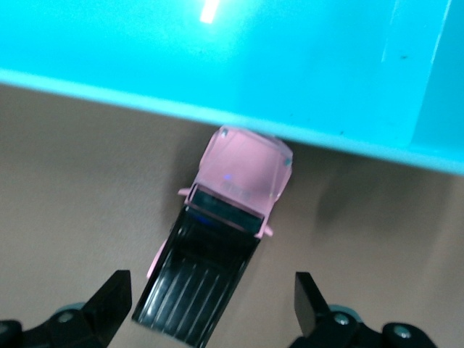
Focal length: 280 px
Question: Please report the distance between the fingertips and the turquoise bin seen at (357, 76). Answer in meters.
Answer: 0.152

